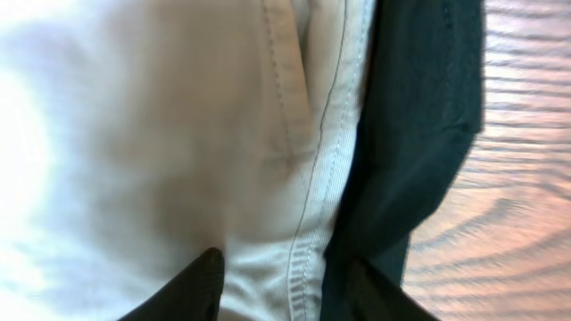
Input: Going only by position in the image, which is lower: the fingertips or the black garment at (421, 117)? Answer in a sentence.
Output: The fingertips are lower in the image.
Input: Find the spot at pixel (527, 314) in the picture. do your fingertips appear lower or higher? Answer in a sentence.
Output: In the picture, the fingertips appear higher than the spot at pixel (527, 314).
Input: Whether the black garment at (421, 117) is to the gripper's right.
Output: Yep.
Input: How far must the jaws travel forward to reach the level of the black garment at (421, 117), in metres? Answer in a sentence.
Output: Depth-wise, along the approach, the black garment at (421, 117) lies in front of the fingers by 0.020m.
